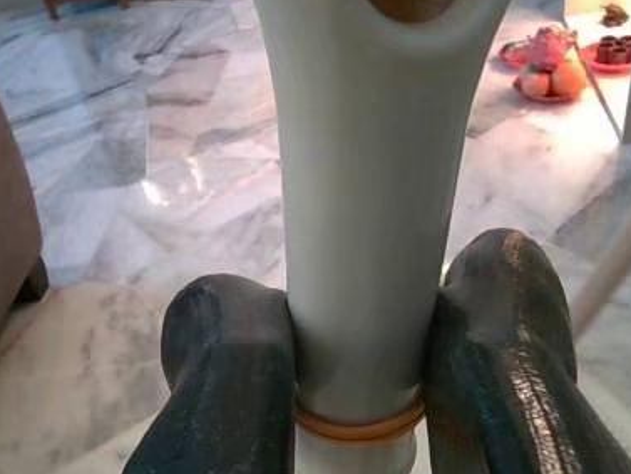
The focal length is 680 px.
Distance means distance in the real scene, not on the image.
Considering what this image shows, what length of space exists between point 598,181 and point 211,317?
1322 millimetres

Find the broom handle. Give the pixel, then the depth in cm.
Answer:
(365, 175), 7.2 cm

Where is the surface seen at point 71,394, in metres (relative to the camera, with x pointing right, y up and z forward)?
(-0.388, -0.250, 1.072)

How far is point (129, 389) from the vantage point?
41.82 inches

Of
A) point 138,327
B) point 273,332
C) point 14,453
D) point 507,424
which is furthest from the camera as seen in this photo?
point 138,327

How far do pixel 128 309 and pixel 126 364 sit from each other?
137 millimetres

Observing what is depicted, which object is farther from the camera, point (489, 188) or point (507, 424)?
point (489, 188)

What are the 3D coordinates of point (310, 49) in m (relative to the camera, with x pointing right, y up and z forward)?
(0.000, 0.017, 0.065)

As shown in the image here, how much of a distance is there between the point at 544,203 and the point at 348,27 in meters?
1.271

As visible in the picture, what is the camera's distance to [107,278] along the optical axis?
1.294 meters

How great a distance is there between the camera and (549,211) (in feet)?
4.074

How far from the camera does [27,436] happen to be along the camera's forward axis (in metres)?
1.015

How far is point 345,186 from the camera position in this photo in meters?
0.074

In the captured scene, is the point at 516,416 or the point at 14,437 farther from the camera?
the point at 14,437

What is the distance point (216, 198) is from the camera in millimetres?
1459

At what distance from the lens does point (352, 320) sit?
0.086m

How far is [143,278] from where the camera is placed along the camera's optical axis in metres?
1.277
